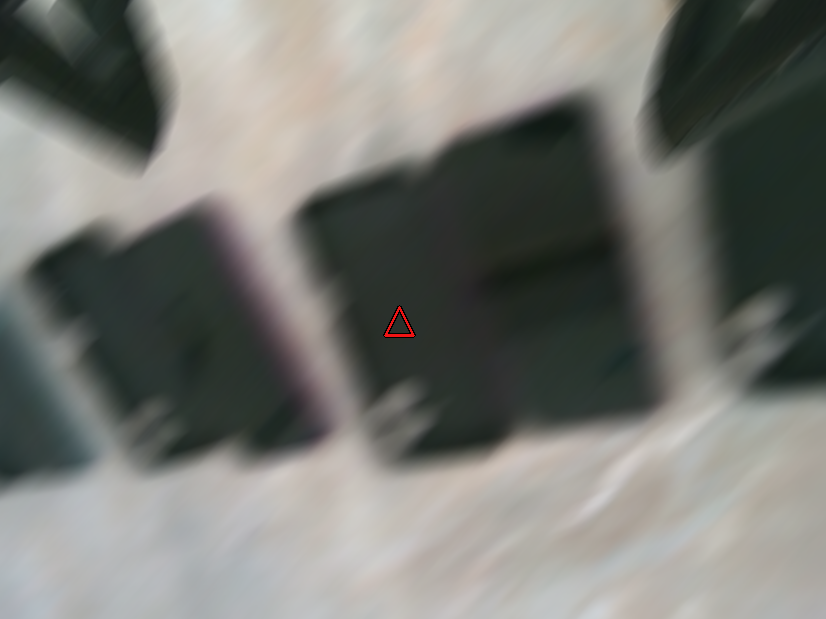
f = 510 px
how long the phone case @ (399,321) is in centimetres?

I make the phone case @ (399,321) about 15.1 cm.

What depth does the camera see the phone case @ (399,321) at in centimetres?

About 25.3 cm from the camera.

